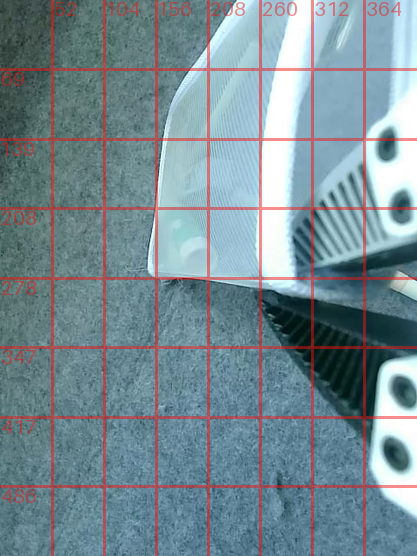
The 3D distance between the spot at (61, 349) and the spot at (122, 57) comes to 23.6 cm.
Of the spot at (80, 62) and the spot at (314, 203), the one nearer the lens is the spot at (314, 203).
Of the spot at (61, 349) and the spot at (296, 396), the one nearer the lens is the spot at (296, 396).
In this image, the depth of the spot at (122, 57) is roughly 31.1 cm.
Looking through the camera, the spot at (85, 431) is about 30.3 cm away.
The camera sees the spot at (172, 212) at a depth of 28.4 cm.
